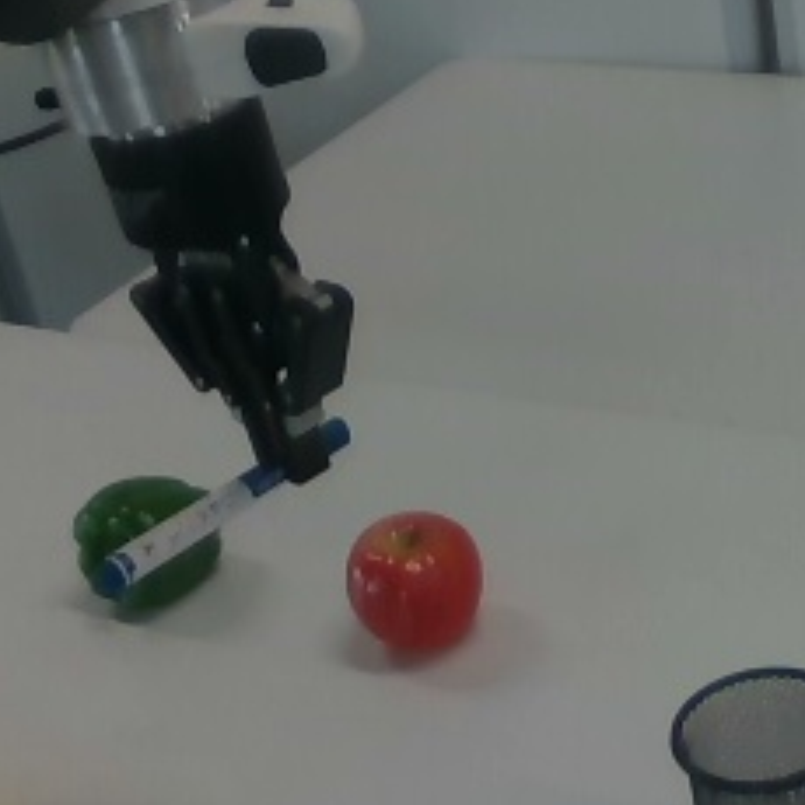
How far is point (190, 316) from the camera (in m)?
0.96
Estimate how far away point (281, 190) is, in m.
0.93
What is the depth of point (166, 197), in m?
0.90
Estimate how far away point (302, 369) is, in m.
0.94
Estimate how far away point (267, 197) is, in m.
0.93
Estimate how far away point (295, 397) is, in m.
0.95
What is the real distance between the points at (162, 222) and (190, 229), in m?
0.01
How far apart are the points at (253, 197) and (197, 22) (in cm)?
8.0
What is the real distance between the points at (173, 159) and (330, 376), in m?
0.12
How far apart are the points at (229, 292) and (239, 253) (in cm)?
2.0
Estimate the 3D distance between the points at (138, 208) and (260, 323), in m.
0.07
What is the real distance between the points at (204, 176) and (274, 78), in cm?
5.2
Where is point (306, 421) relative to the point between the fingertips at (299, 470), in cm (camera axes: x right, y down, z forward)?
0.8, -2.2, -2.3
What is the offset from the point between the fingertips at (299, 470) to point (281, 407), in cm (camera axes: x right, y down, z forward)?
0.0, -2.7, -4.1
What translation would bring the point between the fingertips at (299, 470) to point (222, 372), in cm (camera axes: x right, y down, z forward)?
-3.1, -4.5, -2.4
